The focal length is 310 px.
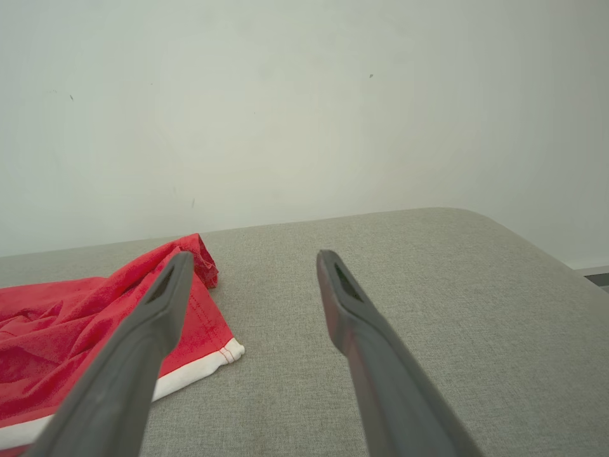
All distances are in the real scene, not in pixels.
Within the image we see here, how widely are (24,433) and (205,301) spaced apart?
6.00 inches

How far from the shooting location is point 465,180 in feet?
2.290

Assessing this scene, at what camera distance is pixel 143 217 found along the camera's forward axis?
0.658m

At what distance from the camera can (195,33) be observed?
531 millimetres

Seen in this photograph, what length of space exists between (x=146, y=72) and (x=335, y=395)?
61.3 centimetres

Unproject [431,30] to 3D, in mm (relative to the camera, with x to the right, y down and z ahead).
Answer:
(226, -354, 574)

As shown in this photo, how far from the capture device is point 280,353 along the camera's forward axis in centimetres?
25.7

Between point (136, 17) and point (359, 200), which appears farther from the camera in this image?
point (359, 200)

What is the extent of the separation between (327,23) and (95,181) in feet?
1.836

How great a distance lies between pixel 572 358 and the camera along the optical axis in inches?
10.05

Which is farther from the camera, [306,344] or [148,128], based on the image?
[148,128]

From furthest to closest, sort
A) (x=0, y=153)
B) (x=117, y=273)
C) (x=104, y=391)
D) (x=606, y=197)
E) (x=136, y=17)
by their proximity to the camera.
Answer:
(x=606, y=197) → (x=0, y=153) → (x=136, y=17) → (x=117, y=273) → (x=104, y=391)

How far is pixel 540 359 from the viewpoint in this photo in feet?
0.836

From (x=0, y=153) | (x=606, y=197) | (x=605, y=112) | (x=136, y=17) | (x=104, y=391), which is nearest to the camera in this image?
(x=104, y=391)

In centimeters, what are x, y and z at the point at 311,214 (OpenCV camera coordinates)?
(1.4, -3.2, 69.5)

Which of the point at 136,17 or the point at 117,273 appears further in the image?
the point at 136,17

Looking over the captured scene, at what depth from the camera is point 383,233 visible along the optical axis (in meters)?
0.441

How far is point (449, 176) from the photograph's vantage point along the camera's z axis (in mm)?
691

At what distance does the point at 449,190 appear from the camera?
2.310 ft

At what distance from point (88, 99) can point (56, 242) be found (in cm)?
34.8

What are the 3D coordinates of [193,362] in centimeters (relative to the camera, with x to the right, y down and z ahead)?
(-8.7, 10.6, 23.7)

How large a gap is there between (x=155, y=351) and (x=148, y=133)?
627 millimetres

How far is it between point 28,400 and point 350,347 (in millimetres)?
266
